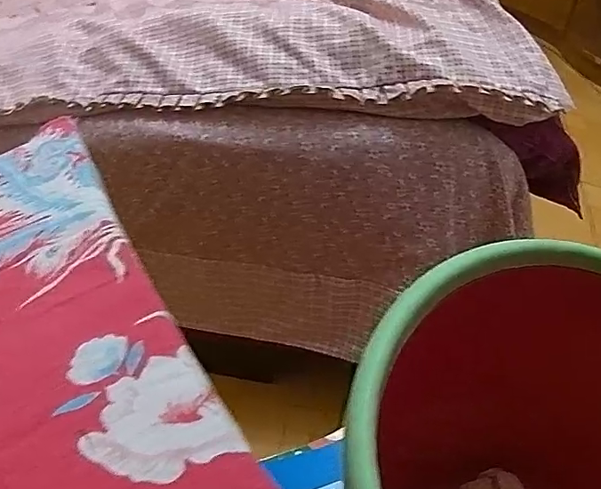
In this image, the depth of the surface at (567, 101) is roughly 557 millimeters.
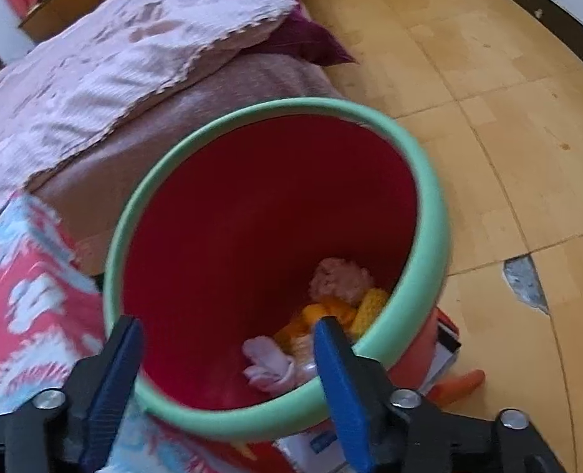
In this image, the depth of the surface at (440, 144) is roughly 900 millimeters.
